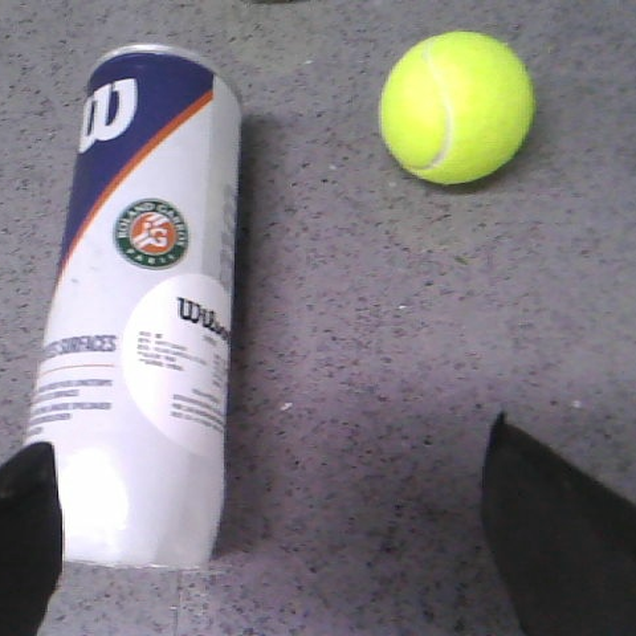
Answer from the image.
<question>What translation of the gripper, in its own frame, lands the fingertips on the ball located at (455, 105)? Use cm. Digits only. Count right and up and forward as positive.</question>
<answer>[7.6, 5.4, 17.2]</answer>
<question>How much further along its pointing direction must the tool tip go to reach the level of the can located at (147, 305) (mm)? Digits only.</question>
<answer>112</answer>
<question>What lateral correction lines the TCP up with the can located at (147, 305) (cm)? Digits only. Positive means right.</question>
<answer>-4.1</answer>
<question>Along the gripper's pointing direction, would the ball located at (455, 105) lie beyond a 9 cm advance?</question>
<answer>Yep</answer>
